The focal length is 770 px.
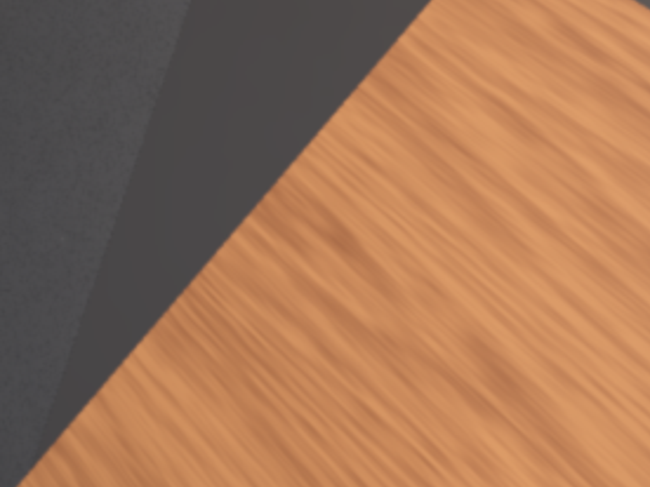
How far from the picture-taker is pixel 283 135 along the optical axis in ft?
0.945

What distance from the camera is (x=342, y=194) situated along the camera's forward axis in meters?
0.269

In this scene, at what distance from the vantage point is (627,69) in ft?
0.787

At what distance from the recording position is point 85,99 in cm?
157.6

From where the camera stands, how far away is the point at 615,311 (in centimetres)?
22.1
